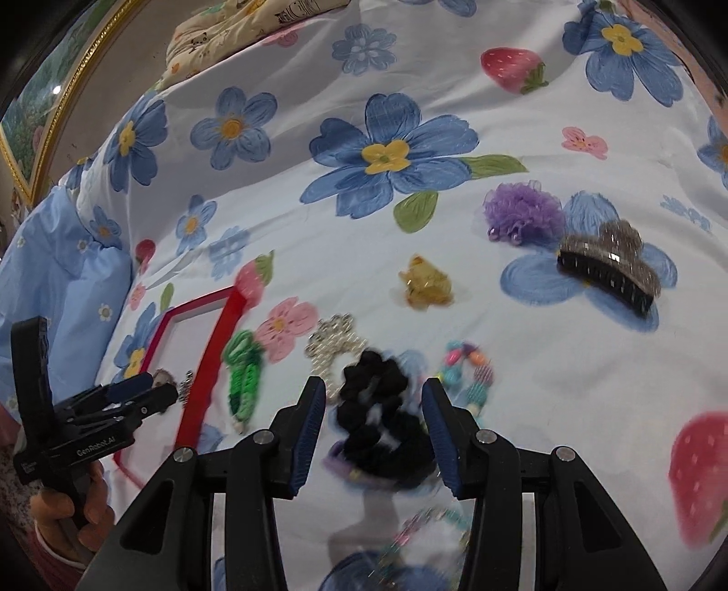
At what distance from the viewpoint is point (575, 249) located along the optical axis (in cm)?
16.6

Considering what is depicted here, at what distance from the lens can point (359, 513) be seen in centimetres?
14.2

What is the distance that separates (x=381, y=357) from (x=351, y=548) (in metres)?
0.130

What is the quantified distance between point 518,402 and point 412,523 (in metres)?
0.098

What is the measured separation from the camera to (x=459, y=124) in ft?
1.140

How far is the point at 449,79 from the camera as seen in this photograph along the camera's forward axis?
0.327 m

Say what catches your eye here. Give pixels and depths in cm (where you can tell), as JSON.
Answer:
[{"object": "black scrunchie", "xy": [378, 396], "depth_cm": 16.8}, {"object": "yellow clip", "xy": [426, 282], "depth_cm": 21.2}, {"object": "coloured bead bracelet", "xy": [469, 368]}, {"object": "purple scrunchie", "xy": [523, 214], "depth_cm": 20.9}, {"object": "tray", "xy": [214, 350], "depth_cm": 28.8}, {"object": "blue pillow", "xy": [59, 264]}]

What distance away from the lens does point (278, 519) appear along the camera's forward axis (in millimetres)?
151

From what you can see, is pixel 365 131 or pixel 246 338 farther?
pixel 365 131

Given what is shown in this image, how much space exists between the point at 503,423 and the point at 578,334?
8.1 cm

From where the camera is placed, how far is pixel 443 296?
21.8 centimetres

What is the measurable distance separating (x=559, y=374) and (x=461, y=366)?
6.9 cm

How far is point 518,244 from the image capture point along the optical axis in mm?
225

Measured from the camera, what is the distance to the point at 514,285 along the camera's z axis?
0.652 ft

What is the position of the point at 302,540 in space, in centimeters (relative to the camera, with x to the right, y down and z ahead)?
(-4.4, 15.1, 13.5)

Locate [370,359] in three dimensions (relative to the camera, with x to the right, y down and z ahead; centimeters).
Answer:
(0.0, 3.2, 18.5)

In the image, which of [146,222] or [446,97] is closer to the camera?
[446,97]
